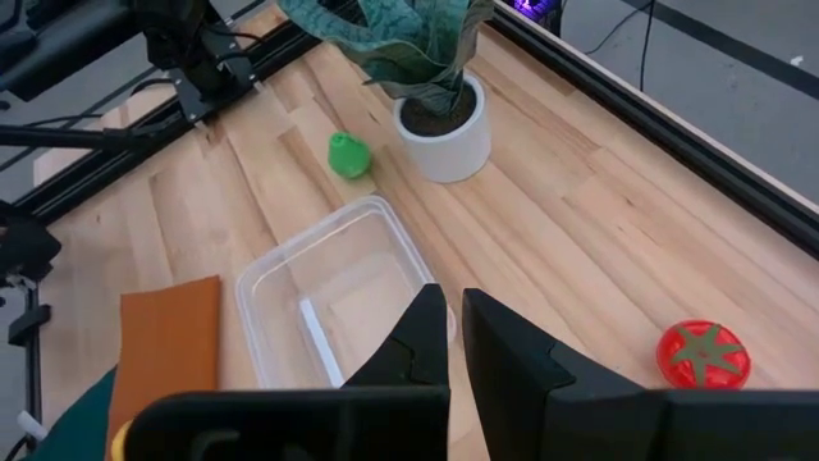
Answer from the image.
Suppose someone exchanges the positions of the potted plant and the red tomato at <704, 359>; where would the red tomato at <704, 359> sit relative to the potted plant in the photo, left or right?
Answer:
left
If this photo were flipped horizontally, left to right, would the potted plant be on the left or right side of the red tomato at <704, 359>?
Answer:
right
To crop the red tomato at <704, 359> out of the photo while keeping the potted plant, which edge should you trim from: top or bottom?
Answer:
bottom
